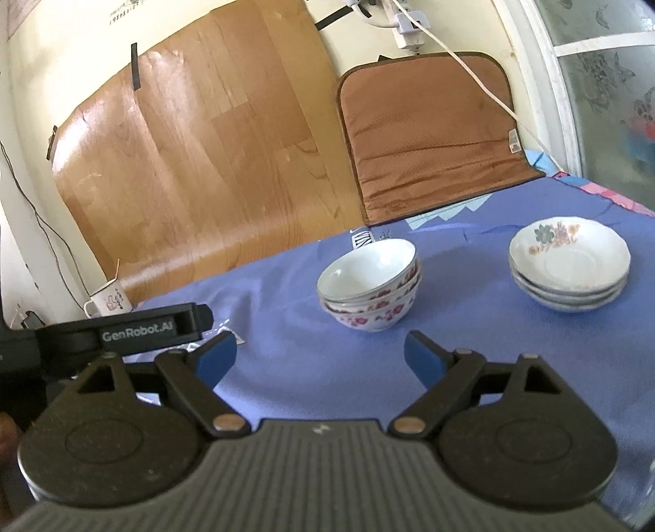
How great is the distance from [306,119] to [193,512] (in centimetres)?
61.0

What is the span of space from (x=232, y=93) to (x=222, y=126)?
72 mm

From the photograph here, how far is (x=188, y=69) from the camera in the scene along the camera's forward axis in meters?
0.505

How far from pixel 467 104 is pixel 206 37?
552mm

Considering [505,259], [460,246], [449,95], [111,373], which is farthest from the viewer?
[449,95]

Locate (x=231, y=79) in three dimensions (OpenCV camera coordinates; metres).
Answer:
(-0.174, -0.369, 0.516)

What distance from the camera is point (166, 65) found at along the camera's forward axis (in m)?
0.500

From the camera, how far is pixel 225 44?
0.482 m

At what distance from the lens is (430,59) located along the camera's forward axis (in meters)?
0.467

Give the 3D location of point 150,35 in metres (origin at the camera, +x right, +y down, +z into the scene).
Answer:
(-0.382, -0.520, 0.473)

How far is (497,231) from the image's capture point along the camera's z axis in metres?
0.321

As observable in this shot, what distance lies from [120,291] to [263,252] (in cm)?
36.6

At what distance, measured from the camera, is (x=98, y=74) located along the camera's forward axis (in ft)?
1.654

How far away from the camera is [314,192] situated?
2.012 feet

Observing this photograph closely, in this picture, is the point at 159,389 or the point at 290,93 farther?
the point at 290,93

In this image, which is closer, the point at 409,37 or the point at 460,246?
the point at 460,246

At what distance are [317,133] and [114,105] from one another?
499mm

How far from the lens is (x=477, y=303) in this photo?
239mm

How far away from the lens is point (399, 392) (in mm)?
195

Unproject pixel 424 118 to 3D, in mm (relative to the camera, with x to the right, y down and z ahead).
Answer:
(206, -280, 518)

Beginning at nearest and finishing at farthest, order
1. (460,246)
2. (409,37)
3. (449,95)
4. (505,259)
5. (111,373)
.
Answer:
(111,373) → (505,259) → (460,246) → (409,37) → (449,95)

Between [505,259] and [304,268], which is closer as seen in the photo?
[505,259]

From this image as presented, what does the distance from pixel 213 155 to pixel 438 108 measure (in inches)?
18.41
